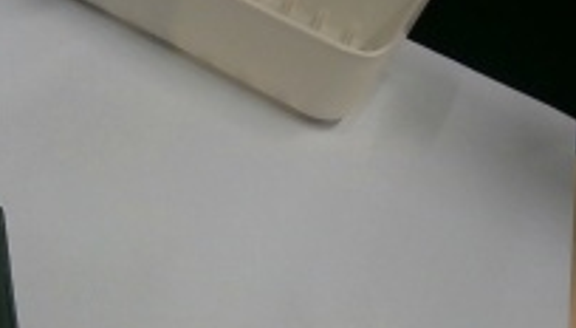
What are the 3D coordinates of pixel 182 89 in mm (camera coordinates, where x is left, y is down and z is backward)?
(58, -40, -334)

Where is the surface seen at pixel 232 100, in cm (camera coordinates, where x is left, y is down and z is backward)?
(3.1, -3.5, -34.3)

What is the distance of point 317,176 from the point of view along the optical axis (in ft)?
1.03

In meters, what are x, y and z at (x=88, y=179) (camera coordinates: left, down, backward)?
(0.084, 0.007, -0.254)

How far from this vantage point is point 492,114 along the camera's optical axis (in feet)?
1.47

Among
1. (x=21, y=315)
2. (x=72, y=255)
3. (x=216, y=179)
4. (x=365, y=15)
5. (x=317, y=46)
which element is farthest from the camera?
(x=365, y=15)

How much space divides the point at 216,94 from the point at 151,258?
0.438 ft

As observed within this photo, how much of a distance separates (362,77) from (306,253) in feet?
0.37

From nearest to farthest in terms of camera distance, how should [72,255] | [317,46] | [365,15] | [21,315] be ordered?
[21,315], [72,255], [317,46], [365,15]

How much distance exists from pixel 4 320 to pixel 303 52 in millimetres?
263

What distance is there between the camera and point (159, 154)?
0.28 metres

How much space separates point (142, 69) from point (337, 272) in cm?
16.0

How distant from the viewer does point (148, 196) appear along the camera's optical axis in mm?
258

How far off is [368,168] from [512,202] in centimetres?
9.1

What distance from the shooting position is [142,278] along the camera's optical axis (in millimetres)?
222

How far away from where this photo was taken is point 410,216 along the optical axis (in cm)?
31.4

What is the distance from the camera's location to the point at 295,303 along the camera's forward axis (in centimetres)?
23.9

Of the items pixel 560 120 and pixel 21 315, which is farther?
pixel 560 120

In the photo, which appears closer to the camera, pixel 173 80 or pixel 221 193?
pixel 221 193

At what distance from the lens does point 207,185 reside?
27.8 cm

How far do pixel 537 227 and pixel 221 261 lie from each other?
0.642 feet

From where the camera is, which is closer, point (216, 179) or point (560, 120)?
point (216, 179)

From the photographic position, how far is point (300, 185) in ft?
0.99
